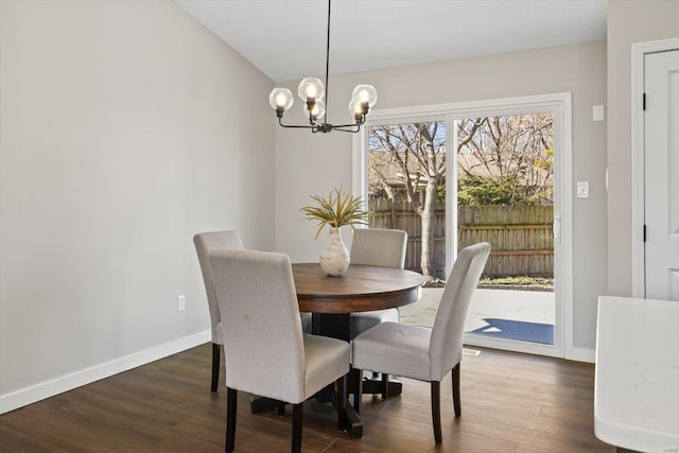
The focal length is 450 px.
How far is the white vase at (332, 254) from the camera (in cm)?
266.8
